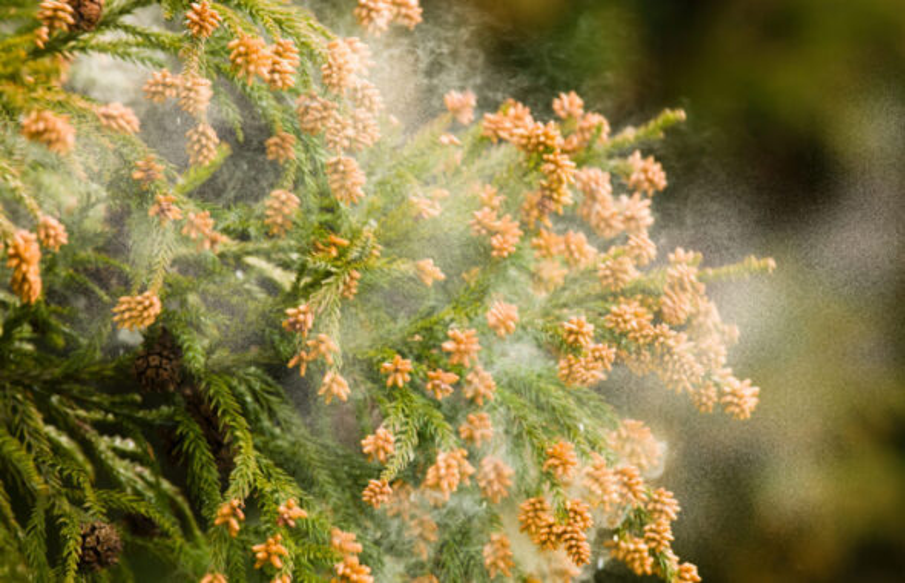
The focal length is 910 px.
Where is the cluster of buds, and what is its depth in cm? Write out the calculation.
Pixel: (344, 63)
Opposite edges: (330, 89), (358, 39)
Apparent size = √((358 - 330)² + (89 - 39)²) = 57 px
Physical size ≈ 1.9 cm
Depth = focal length · physical size / apparent size = 910 · 1.9 / 57 = 30.3 cm
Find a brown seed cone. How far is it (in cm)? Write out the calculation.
Pixel: (160, 364)
Opposite edges: (152, 390), (167, 330)
Apparent size = √((167 - 152)² + (390 - 330)²) = 62 px
Physical size ≈ 2.2 cm
Depth = focal length · physical size / apparent size = 910 · 2.2 / 62 = 32.3 cm
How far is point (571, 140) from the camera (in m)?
0.353
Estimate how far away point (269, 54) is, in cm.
28.3
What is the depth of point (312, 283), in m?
0.302
